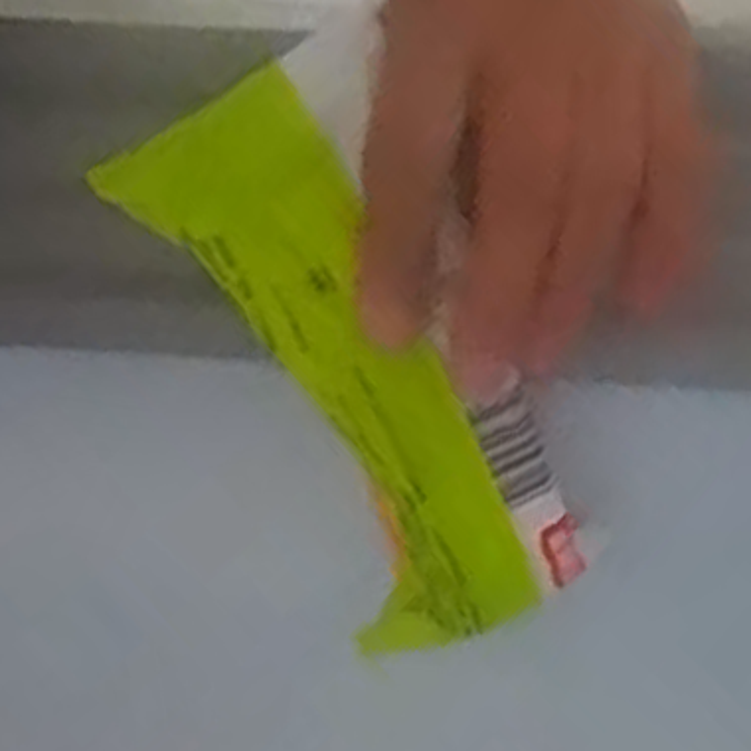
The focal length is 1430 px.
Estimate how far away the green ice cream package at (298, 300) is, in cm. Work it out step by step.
Edge pixels: (183, 118), (480, 630)
Actual size ≈ 14.2 cm
Size in pixels = √((480 - 183)² + (630 - 118)²) = 592 px
Distance = focal length · actual size / size in pixels = 1430 · 14.2 / 592 = 34.3 cm
